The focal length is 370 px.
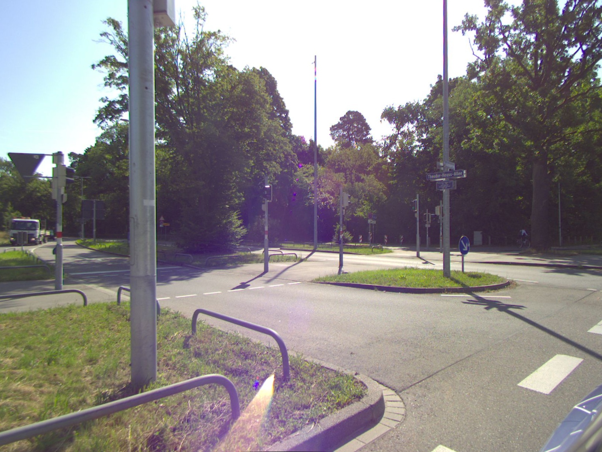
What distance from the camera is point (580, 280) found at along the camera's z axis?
1106 centimetres

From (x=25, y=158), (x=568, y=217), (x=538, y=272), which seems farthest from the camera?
(x=568, y=217)

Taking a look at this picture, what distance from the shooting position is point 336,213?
54.0 metres

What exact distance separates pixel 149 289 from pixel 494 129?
22.6 meters

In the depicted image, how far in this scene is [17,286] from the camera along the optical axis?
9.86m

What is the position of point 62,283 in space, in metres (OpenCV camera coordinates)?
(-6.99, 1.61, 10.68)

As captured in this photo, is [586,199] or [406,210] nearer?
[406,210]

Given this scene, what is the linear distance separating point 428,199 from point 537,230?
2146 cm

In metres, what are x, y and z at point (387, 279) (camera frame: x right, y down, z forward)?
(2.39, 1.42, 10.49)

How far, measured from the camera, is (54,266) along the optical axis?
1567 cm

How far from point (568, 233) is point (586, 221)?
216 cm

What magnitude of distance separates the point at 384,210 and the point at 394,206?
80.7 inches

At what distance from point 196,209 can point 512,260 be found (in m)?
16.9

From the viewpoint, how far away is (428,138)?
2006 inches

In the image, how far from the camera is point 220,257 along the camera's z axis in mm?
18980

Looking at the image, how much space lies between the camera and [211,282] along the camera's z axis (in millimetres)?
11044

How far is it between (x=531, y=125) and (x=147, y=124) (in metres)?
24.6

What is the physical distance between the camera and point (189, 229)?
69.3 feet

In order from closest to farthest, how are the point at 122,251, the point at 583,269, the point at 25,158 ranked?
1. the point at 25,158
2. the point at 583,269
3. the point at 122,251

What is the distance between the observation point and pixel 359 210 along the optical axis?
50.2 m

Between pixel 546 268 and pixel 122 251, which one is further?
pixel 122 251

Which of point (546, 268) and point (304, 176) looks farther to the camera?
point (304, 176)

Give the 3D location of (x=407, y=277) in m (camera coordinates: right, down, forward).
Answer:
(3.04, 1.42, 10.87)
